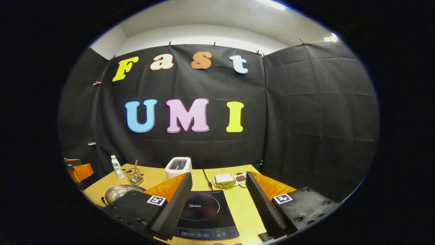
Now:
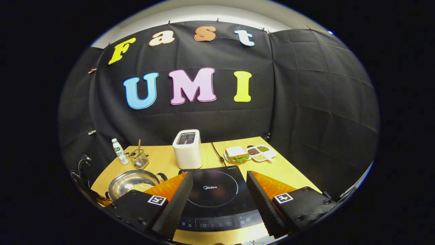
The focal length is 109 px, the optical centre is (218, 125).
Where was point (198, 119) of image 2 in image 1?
[192, 147]
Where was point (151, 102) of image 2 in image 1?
[149, 127]
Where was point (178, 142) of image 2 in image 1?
[170, 167]
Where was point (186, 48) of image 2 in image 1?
[183, 76]
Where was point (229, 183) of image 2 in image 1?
[212, 204]
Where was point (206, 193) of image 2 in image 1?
[190, 210]
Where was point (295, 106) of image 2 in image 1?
[286, 133]
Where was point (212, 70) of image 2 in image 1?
[206, 101]
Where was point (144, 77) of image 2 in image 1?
[144, 102]
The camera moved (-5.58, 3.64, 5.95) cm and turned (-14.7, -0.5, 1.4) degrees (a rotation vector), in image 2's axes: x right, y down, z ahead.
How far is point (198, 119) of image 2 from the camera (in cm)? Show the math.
Same point in image 1: (192, 147)
Lens distortion: small
With the camera's turn undone = (192, 147) rotated by (14.7, 0.5, -1.4) degrees = (194, 119)
Parallax in x = 194 - 198 = -4 px, too small to triangulate
Depth by eye: about 86.6 cm
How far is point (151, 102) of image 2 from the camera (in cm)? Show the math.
Same point in image 1: (149, 127)
Lens distortion: too large to triangulate
Depth by eye: about 72.9 cm
